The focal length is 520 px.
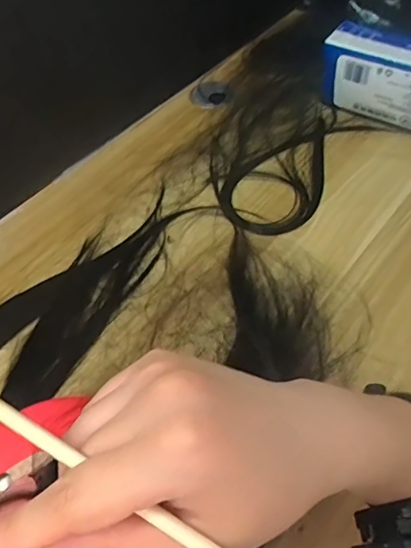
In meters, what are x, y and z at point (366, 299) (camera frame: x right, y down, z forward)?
(0.151, 0.024, 0.489)

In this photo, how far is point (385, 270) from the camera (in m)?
0.516

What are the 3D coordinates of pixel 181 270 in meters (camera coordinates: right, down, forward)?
(-0.025, -0.004, 0.530)

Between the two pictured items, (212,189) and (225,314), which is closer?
(225,314)

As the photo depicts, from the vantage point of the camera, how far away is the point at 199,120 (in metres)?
0.680

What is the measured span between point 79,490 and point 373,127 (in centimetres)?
59.0

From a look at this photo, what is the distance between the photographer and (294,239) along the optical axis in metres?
0.536

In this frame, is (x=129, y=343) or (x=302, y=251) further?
(x=302, y=251)

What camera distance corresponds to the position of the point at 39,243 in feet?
1.851

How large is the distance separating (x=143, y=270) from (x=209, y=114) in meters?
0.262

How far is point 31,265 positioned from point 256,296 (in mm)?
238

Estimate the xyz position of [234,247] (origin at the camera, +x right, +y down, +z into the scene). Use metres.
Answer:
(0.030, -0.027, 0.536)

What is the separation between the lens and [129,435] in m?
0.170

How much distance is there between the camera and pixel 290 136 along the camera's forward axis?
640 mm

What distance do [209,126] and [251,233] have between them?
0.632ft

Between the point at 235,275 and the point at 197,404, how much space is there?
341 millimetres

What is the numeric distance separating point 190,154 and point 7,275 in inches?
10.13

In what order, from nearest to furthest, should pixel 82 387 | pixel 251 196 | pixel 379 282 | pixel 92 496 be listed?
pixel 92 496, pixel 82 387, pixel 379 282, pixel 251 196

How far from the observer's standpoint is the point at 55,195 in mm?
611

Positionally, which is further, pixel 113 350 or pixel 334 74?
pixel 334 74

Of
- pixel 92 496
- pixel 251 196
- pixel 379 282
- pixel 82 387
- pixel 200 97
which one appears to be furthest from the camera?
pixel 200 97

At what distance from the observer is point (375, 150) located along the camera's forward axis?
63.0 centimetres

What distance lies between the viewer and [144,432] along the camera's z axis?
168 mm
